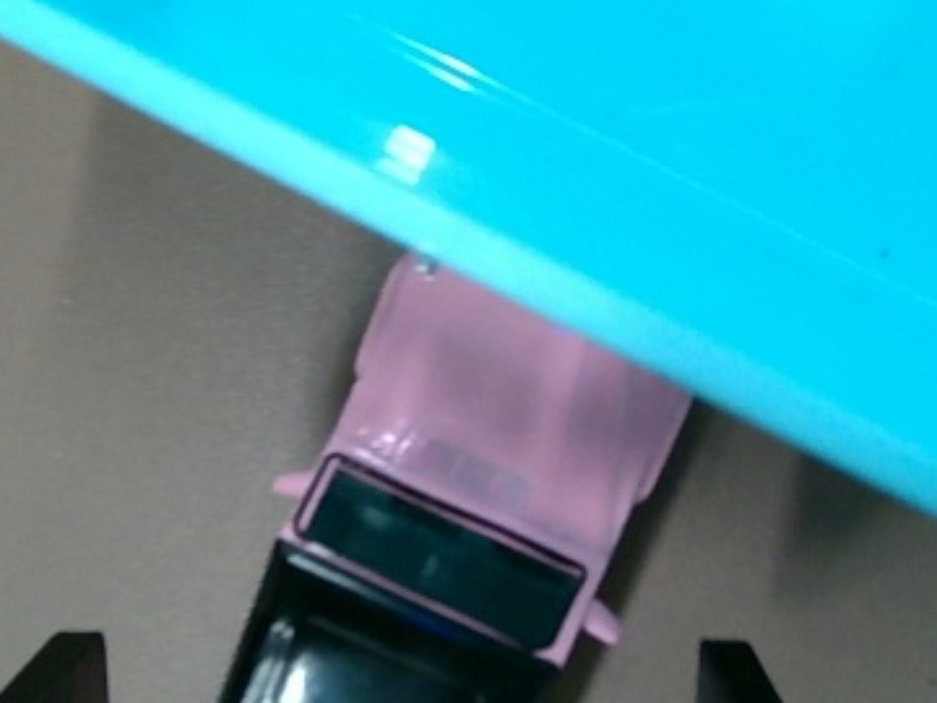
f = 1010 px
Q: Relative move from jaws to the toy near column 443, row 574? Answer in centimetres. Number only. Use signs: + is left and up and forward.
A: (-0.6, +2.1, -1.5)
